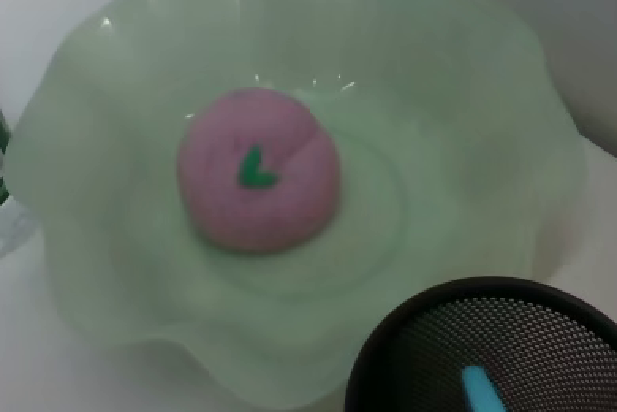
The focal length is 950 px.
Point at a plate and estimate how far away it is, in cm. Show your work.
Location: (105, 121)
Endpoints: (55, 297), (518, 20)
Apparent size = sqrt((518 - 55)^2 + (297 - 20)^2) = 540 px
Real size: about 21.4 cm
Depth = focal length * real size / apparent size = 950 * 21.4 / 540 = 37.6 cm
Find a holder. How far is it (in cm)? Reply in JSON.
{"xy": [413, 374], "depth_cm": 28.9}
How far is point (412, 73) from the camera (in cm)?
42.8
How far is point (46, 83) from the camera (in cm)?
38.2
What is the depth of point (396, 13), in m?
0.428
